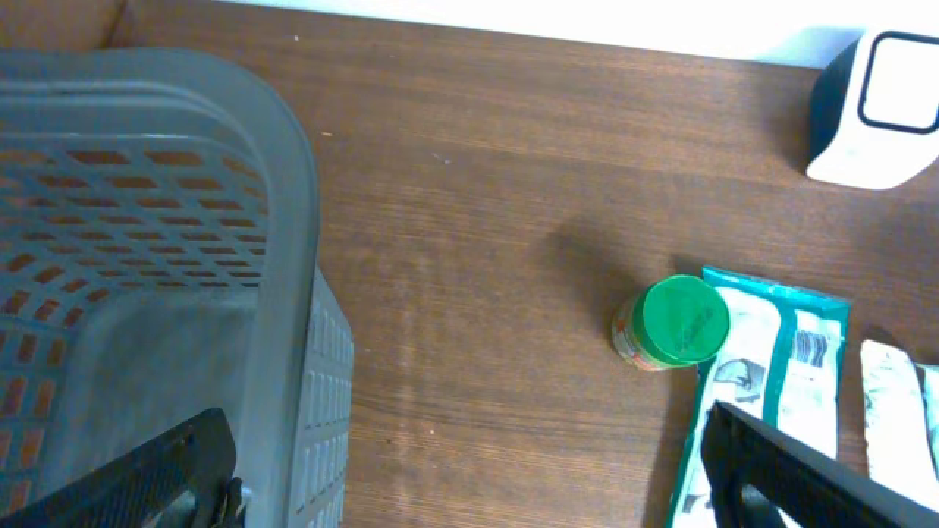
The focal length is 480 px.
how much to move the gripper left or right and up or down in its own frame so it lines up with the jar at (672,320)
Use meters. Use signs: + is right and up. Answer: 0.150, -0.121
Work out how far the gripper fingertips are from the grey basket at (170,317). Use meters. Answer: 0.412
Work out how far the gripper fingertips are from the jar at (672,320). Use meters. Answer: 0.300
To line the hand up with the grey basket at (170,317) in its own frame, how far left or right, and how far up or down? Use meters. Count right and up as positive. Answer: -0.262, -0.151
